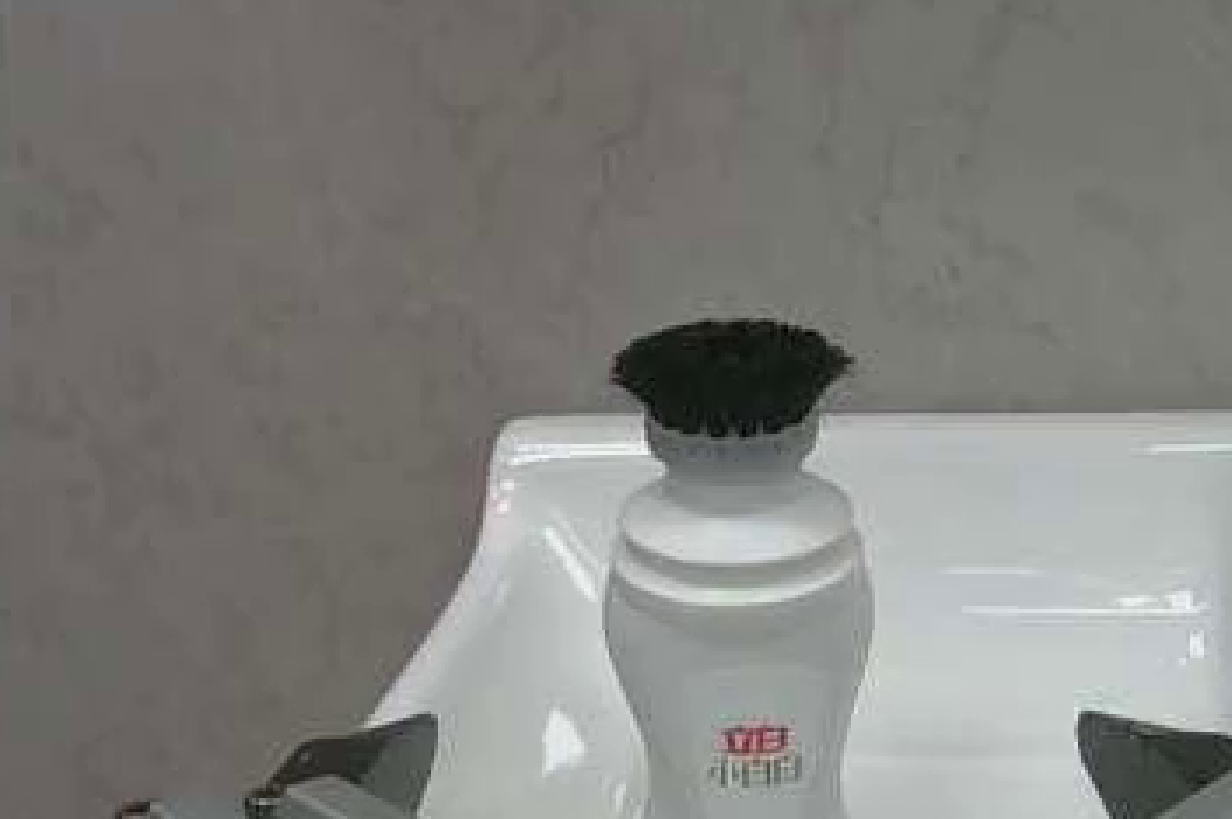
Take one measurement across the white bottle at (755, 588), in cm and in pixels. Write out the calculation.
True size ≈ 4.0 cm
Edges: (607, 588), (869, 588)
Apparent size = 869 − 607 = 262 px
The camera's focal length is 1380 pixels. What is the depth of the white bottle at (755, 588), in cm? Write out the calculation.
Distance = focal length × true size ÷ apparent size = 1380 × 4.0 ÷ 262 = 21.1 cm
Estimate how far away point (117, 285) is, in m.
0.458
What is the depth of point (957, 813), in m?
0.348
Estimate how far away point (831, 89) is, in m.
0.396
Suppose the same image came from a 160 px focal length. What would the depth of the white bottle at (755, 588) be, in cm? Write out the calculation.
Distance = focal length × true size ÷ apparent size = 160 × 4.0 ÷ 262 = 2.4 cm
